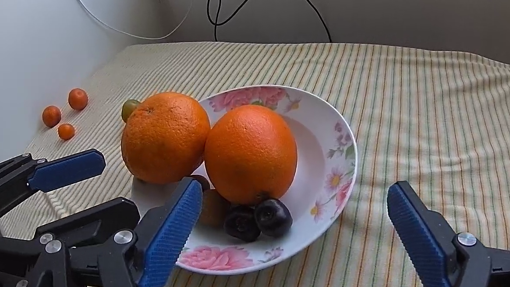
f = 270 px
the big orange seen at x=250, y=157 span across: 6.1 centimeters
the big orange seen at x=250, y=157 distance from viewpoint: 15.6 centimeters
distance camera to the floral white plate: 17.4 centimeters
